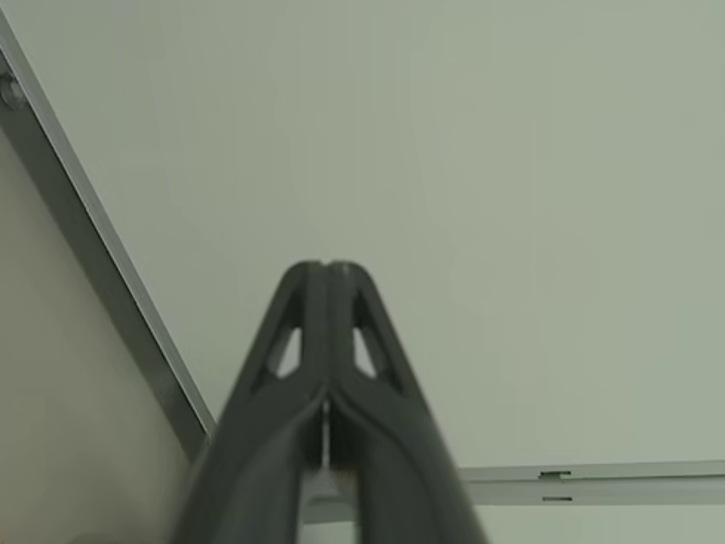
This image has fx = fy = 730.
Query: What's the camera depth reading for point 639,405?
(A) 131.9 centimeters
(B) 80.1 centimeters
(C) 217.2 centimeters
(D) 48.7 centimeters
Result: B
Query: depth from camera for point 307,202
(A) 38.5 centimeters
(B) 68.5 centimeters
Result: B
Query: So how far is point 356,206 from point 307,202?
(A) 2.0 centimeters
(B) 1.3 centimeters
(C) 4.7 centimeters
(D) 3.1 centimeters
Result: C
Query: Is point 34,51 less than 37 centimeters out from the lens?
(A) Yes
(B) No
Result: B
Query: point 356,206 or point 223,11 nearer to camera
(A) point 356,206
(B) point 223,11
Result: B
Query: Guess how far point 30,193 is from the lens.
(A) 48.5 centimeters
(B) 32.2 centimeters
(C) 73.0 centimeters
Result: C
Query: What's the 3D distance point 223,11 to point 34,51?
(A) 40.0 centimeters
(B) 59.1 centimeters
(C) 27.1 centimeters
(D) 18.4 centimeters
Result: D
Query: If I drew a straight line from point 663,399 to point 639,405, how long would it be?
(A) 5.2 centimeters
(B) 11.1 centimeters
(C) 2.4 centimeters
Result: C
